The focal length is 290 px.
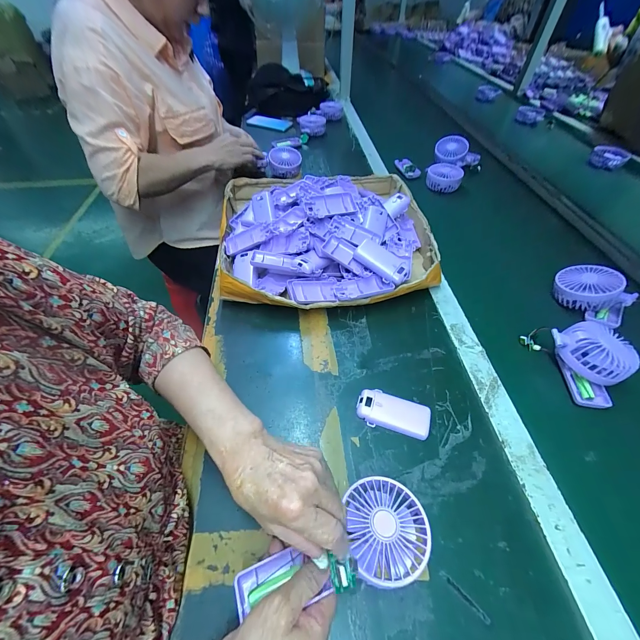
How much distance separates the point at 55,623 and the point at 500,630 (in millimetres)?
352

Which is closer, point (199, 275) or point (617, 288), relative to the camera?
point (617, 288)

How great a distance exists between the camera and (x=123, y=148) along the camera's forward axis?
0.572 meters

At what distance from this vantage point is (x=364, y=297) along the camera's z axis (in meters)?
0.476

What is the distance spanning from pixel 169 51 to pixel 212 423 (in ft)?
2.646

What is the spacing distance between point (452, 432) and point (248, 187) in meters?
0.660

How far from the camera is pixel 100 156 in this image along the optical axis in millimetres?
562

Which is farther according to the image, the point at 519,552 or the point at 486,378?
the point at 486,378

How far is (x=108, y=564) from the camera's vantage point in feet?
0.650

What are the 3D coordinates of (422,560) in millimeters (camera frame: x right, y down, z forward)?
(91, 213, 260)

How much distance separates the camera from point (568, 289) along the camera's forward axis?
497mm

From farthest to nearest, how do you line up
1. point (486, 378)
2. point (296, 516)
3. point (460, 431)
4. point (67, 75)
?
point (67, 75)
point (486, 378)
point (460, 431)
point (296, 516)

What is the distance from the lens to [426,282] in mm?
491

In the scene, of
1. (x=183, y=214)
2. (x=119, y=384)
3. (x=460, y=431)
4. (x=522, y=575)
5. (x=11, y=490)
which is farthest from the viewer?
(x=183, y=214)

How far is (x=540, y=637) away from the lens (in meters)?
0.266

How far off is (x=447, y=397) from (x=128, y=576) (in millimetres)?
383

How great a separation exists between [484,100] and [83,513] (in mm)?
2027

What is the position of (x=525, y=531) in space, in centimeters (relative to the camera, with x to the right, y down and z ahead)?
(22.2, 22.7, 31.5)

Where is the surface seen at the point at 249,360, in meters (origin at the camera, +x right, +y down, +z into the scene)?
(-0.108, 0.061, 0.446)

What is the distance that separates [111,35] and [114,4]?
0.102 metres

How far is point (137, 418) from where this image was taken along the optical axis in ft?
0.839

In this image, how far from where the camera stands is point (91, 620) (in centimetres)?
18.3

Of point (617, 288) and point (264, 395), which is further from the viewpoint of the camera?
point (617, 288)
